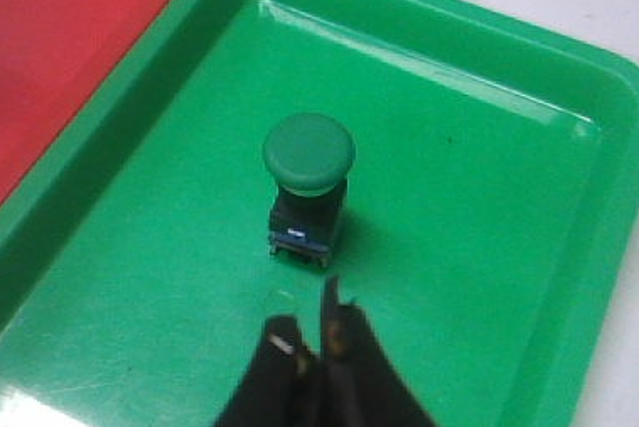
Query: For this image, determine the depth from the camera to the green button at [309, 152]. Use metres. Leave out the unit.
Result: 0.340
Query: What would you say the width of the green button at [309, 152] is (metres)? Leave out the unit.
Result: 0.037
